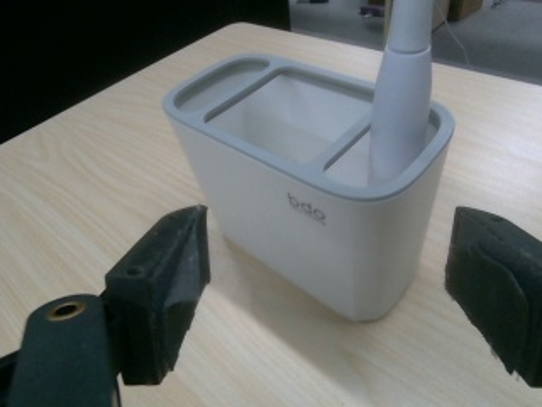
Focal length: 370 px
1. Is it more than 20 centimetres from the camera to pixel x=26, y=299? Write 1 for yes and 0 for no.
1
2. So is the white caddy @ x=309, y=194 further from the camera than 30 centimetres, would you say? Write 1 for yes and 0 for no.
0
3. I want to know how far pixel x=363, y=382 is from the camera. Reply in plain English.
That's 19.7 centimetres.
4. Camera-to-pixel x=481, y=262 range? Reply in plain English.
The depth is 7.8 centimetres.
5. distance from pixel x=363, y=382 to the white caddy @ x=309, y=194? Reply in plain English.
I get 11.6 centimetres.
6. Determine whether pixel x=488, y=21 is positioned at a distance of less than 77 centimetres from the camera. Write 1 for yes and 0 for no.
0
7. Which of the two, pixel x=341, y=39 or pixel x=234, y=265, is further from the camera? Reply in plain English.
Pixel x=341, y=39 lies farther out.
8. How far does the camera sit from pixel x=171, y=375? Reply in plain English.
Looks like 21.8 centimetres.
